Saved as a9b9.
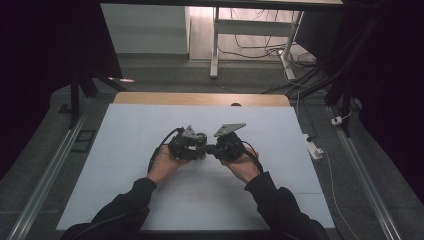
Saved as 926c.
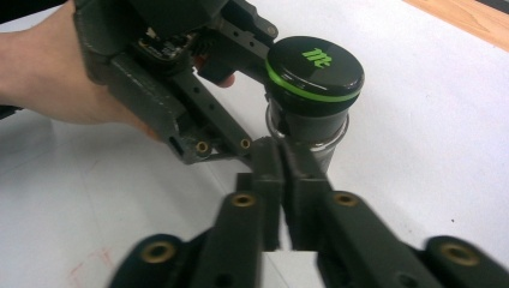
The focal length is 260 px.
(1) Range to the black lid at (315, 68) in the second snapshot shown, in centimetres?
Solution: 10.1 cm
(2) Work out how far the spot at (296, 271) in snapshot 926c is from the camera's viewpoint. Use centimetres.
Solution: 16.6 cm
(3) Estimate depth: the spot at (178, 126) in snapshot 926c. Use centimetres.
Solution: 10.8 cm
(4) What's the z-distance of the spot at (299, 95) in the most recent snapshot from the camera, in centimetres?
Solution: 9.9 cm
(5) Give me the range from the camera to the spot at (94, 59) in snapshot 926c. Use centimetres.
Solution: 9.8 cm
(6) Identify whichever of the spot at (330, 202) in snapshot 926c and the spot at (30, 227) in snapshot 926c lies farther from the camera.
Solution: the spot at (30, 227) in snapshot 926c
